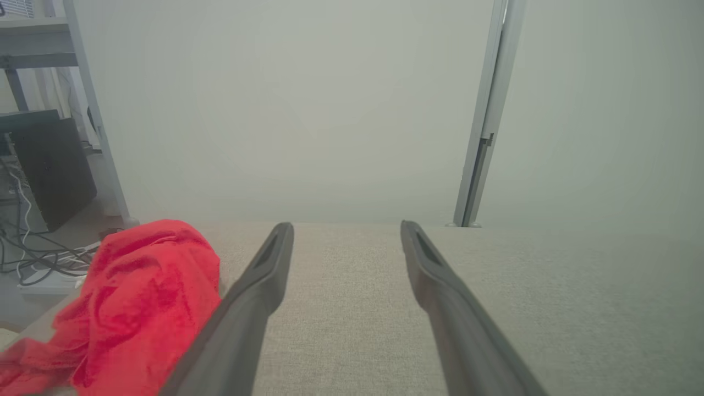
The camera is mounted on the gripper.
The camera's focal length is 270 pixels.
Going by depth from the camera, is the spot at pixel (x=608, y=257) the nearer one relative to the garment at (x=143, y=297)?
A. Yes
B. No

B. No

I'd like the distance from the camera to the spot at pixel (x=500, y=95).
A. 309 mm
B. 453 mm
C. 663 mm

C. 663 mm

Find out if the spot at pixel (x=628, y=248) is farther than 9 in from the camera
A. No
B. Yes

B. Yes

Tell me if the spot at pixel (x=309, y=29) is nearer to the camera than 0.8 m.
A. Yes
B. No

A. Yes

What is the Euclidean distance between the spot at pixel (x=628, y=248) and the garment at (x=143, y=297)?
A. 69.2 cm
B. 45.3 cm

A. 69.2 cm

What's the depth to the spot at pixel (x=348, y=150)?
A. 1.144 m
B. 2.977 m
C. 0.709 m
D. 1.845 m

C. 0.709 m

